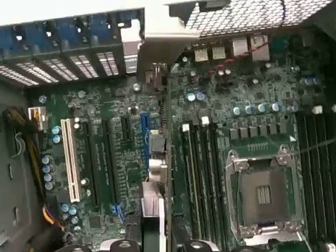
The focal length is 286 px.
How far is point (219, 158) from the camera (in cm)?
29.9
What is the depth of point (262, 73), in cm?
30.1
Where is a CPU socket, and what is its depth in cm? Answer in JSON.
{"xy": [264, 195], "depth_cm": 30.2}
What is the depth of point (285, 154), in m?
0.298
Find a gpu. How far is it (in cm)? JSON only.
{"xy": [154, 210], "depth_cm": 14.2}
